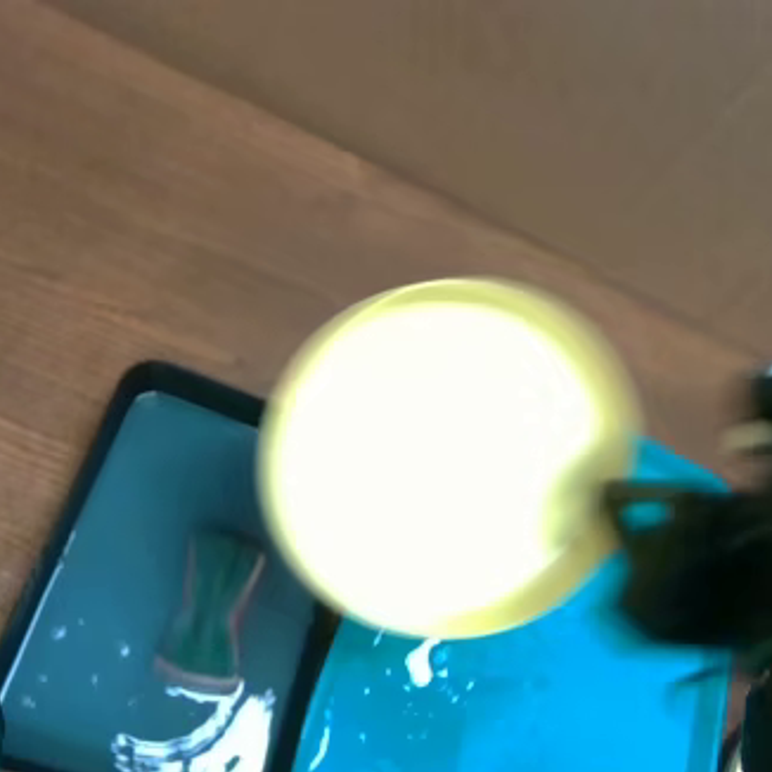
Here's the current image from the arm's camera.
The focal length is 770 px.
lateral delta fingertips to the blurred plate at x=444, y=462 3.6 cm to the right
